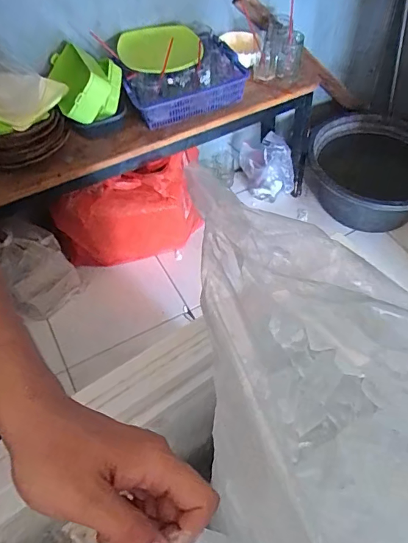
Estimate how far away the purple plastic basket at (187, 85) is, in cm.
121.2
